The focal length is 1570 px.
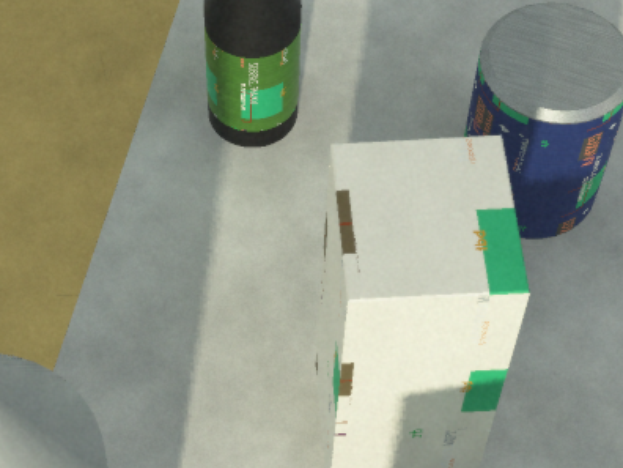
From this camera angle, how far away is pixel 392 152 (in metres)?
0.64

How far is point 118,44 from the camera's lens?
2.970 feet

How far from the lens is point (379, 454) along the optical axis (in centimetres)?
71.6

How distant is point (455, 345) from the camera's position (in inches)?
24.94

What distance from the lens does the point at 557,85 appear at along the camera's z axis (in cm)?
75.8

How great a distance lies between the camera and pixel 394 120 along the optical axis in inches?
34.70

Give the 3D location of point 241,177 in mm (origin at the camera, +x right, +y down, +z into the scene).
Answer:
(-38, -31, 858)

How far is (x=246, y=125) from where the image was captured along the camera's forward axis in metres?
0.85

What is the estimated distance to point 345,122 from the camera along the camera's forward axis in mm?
880

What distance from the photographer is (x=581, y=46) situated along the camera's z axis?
2.530ft
